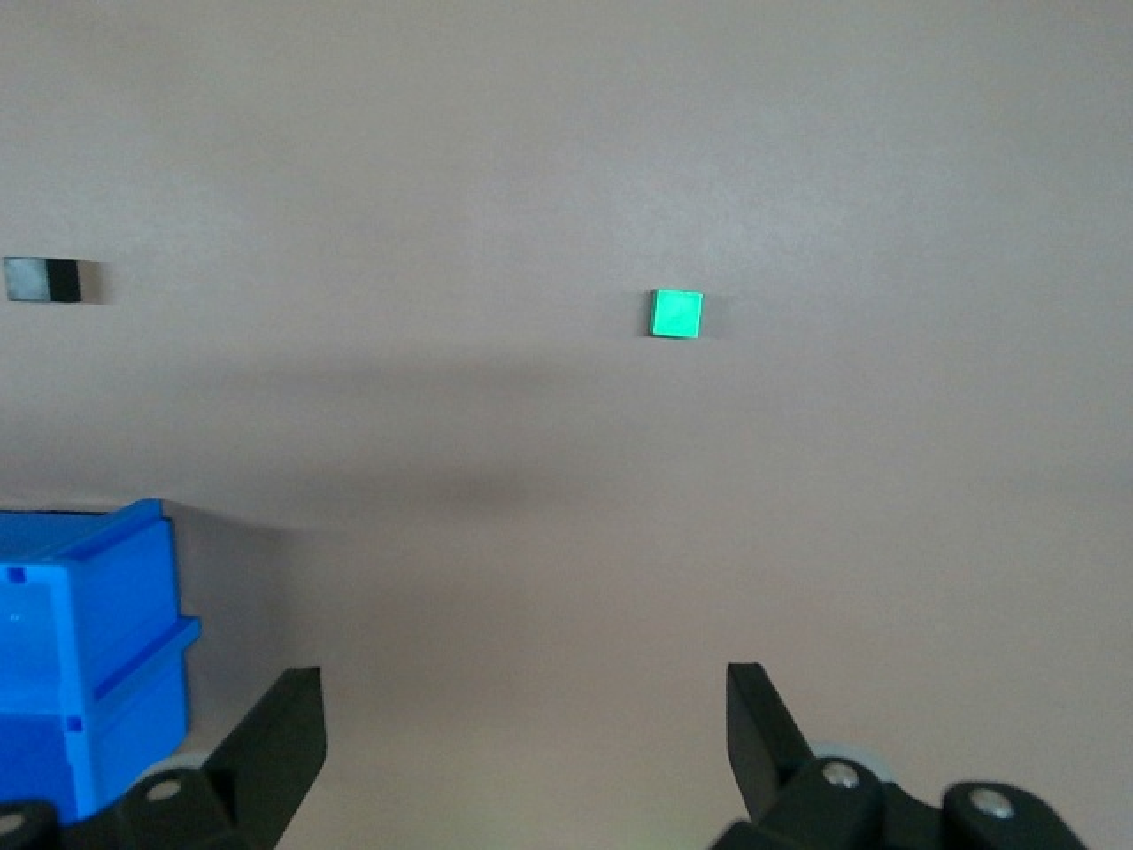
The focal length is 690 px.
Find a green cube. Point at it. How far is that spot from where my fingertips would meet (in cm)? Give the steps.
Where the fingertips would meet: at (525, 677), depth ≈ 16.4 cm
Green cube: at (673, 314), depth ≈ 54.0 cm
Forward = object depth − fingertip depth = 54.0 − 16.4 = 37.6 cm
Right of the fingertips ≈ 9.2 cm
Down from the fingertips ≈ -14.9 cm
Straight-line distance = √(forward² + right² + down²) = √(37.6² + 9.2² + (-14.9)²) = 41.5 cm
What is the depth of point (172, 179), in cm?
56.4
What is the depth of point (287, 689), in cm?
13.5
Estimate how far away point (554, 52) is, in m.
0.528
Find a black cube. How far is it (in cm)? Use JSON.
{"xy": [45, 277], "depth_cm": 56.1}
